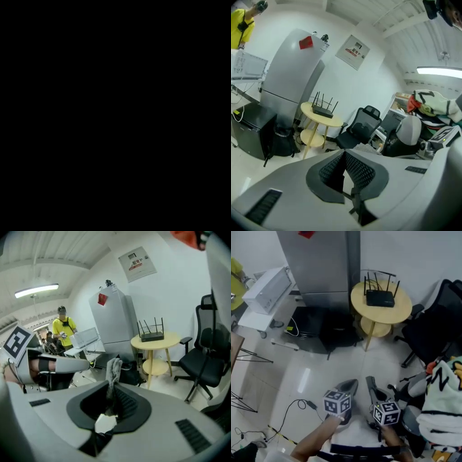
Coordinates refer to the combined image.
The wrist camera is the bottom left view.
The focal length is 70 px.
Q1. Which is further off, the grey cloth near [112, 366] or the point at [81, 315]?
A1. The point at [81, 315] lies farther out.

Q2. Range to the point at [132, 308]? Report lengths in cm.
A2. It's roughly 122.7 cm from the lens.

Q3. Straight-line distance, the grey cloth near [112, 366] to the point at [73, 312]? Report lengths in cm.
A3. 309.1 cm or so.

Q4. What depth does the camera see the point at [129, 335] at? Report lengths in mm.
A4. It's about 1030 mm away.

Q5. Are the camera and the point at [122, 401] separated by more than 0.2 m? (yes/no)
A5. No.

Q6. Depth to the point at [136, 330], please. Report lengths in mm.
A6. Somewhere near 1384 mm.

